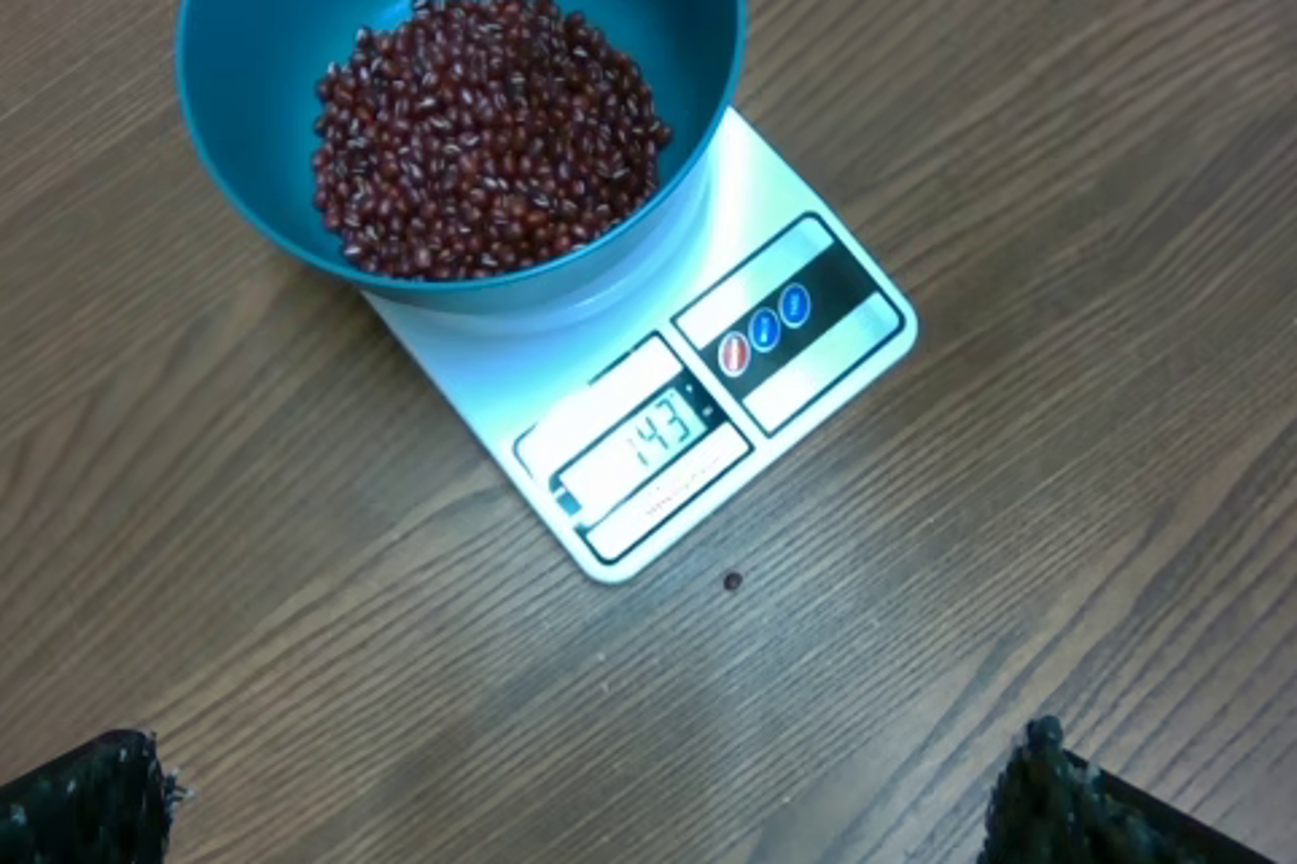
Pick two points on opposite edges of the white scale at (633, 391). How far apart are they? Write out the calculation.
Real size: about 15.0 cm
Edge pixels: (487, 446), (808, 188)
Size in the image = sqrt((808 - 487)^2 + (446 - 188)^2) = 412 px
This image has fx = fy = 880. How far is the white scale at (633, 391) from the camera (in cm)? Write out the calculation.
Distance = focal length * real size / size in the image = 880 * 15.0 / 412 = 32.0 cm
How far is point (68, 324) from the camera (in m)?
0.351
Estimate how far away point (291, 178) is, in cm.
29.6
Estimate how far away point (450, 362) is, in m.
0.313
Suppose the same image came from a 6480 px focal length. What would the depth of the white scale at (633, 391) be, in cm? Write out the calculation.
Distance = focal length * real size / size in the image = 6480 * 15.0 / 412 = 235.9 cm
